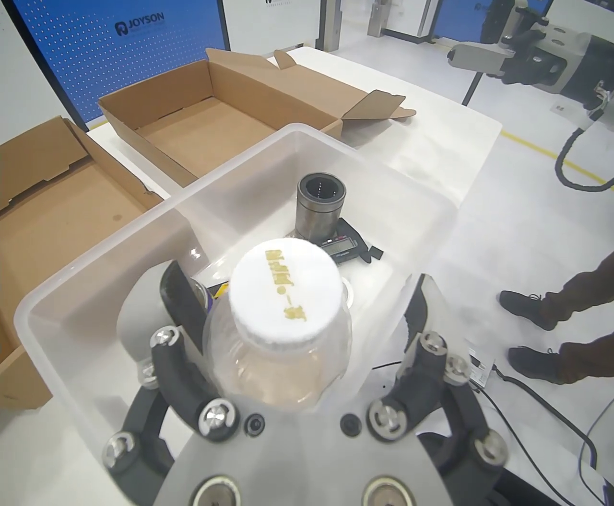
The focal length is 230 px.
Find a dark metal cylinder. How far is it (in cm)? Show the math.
Position in the image: (316, 220)
Edge pixels: (297, 202), (340, 214)
Size in the image = √((340 − 297)² + (214 − 202)²) = 45 px
Physical size ≈ 4.6 cm
Depth = focal length × physical size ÷ size in the image = 230 × 4.6 ÷ 45 = 23.5 cm
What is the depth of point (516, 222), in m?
1.369
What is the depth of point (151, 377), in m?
0.079
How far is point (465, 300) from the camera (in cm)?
108.0
